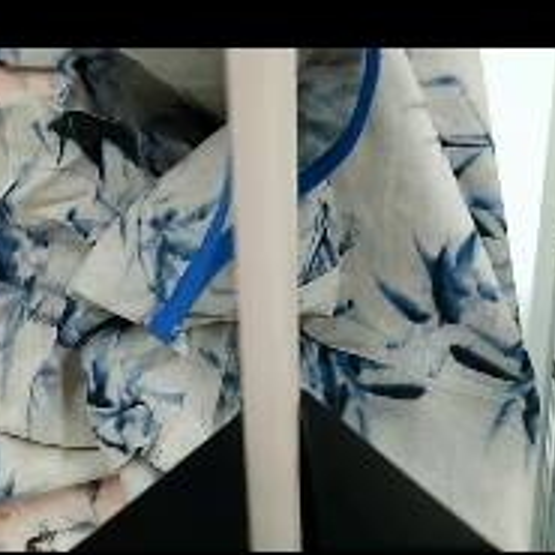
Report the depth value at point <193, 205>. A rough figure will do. 0.25 m
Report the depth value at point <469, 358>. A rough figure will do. 0.31 m
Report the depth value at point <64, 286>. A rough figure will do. 0.27 m
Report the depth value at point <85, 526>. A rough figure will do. 0.26 m
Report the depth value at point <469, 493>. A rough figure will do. 0.29 m
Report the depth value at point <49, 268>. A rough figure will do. 0.27 m
